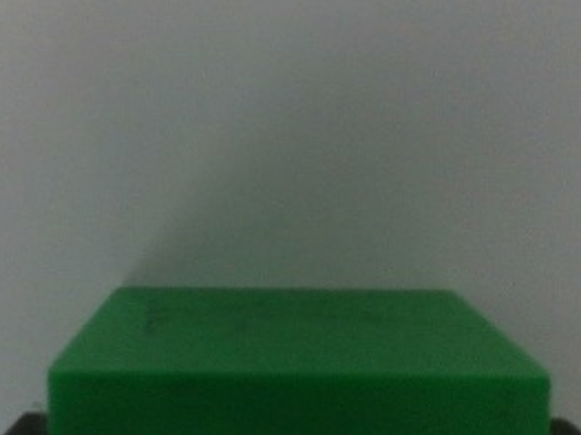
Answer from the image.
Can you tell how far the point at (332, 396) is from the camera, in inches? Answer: Roughly 4.1 inches from the viewpoint.
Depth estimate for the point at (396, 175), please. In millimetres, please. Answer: 145 millimetres from the camera.
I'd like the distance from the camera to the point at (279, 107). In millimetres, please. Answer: 144 millimetres or so.
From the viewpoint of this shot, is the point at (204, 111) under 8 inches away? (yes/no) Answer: yes
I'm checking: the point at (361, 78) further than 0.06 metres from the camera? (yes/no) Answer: yes
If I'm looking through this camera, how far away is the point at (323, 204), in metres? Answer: Estimated at 0.146 metres.
